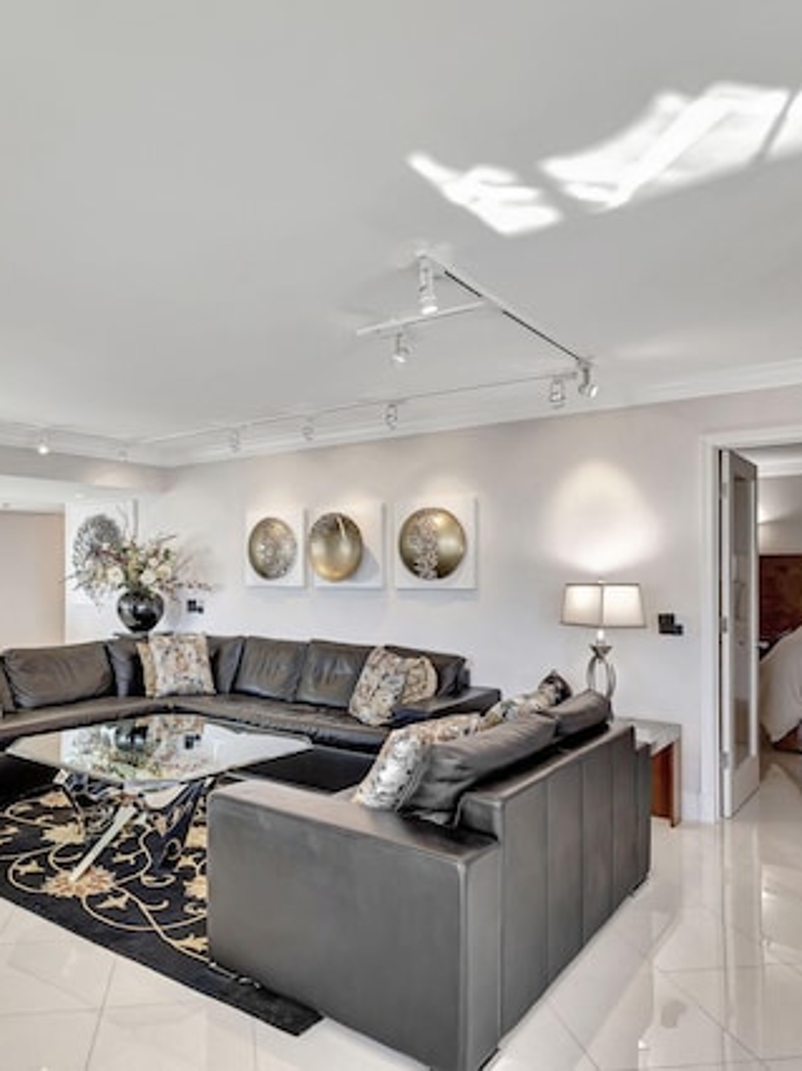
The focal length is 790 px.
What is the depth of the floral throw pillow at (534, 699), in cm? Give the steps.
Edge pixels: (487, 725), (566, 678)
Actual size ≈ 36.9 cm
Size in the image = √((566 - 487)² + (725 - 678)²) = 92 px
Distance from the camera = focal length × actual size / size in the image = 790 × 36.9 / 92 = 316.9 cm
